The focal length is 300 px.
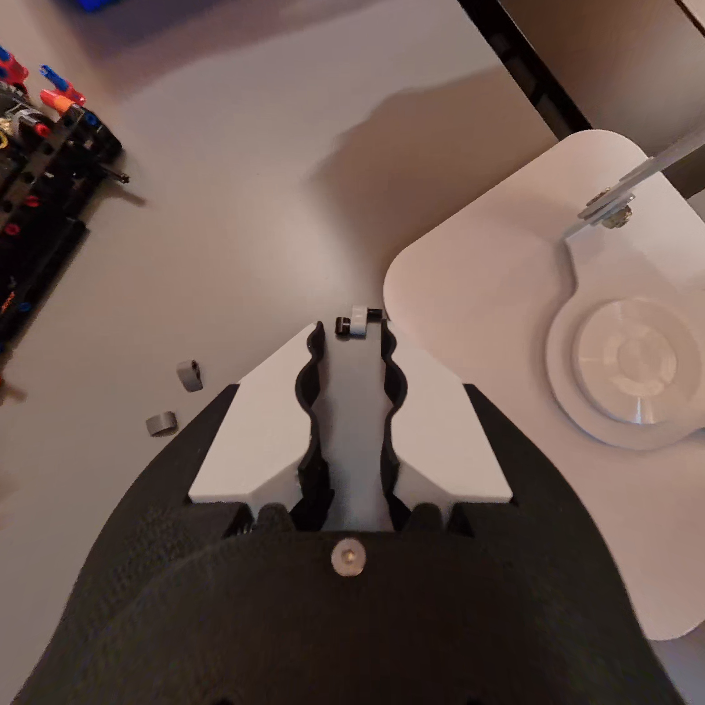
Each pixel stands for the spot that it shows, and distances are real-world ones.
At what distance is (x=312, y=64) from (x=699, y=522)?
1.037 feet

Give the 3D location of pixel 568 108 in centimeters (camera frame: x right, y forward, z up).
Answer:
(12.7, 17.4, 14.4)

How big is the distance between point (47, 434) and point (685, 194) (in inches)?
14.32

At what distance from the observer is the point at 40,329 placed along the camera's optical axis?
154 millimetres

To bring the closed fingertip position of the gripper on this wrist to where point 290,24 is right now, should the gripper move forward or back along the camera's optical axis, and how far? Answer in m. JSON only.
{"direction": "forward", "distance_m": 0.022}

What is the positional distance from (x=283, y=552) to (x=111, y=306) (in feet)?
0.55

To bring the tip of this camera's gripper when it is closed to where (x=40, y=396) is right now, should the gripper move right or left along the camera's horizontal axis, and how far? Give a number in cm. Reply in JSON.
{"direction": "left", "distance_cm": 15.9}

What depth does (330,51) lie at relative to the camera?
173 mm

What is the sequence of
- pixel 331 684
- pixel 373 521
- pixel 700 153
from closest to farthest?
pixel 331 684
pixel 373 521
pixel 700 153

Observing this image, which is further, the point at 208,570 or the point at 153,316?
the point at 153,316

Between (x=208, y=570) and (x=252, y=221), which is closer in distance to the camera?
(x=208, y=570)

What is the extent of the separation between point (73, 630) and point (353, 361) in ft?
0.41

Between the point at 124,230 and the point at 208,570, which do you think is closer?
the point at 208,570

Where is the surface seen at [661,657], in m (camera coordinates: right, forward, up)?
(0.147, 0.141, -0.145)

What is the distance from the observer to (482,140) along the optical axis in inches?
6.61

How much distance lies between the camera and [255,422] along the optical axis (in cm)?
7.9

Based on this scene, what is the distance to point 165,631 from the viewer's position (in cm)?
4.1

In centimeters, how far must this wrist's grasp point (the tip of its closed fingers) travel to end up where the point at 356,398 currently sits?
3.9

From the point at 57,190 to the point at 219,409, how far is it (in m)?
0.16

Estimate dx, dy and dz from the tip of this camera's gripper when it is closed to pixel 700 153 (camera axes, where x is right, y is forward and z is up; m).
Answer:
(0.196, 0.015, 0.098)

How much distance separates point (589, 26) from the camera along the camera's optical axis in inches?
6.90

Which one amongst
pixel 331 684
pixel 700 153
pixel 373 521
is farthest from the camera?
pixel 700 153

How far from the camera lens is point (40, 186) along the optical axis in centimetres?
13.9

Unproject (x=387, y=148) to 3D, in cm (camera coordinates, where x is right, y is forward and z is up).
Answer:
(2.0, 16.7, 11.5)

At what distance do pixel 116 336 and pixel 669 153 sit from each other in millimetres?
238

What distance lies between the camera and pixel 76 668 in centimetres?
4.1

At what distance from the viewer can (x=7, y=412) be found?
14.9 centimetres
